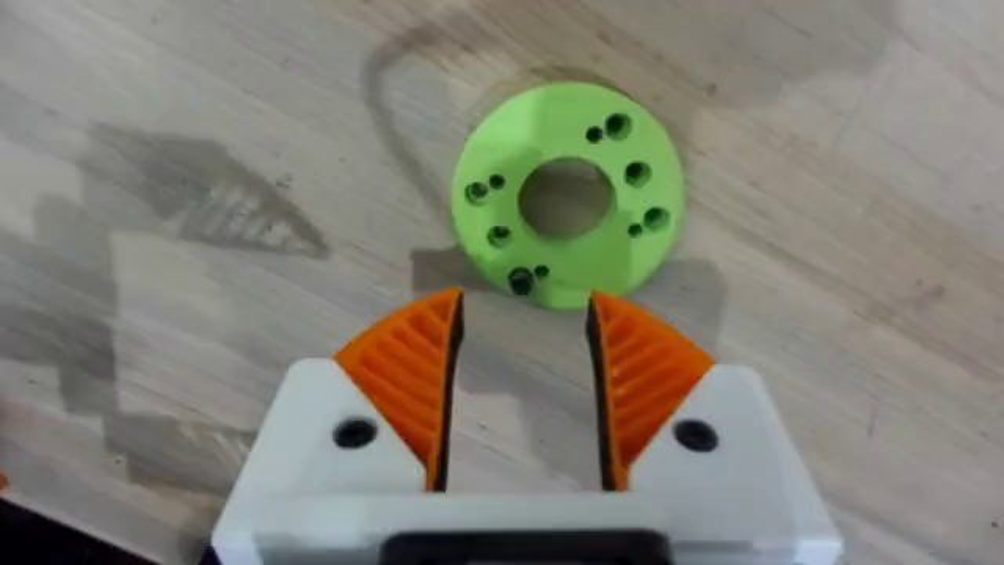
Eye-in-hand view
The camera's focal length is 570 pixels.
Would a 0.04 meters slot accommodate the green disc near x=567, y=120 widthwise?
Answer:
No
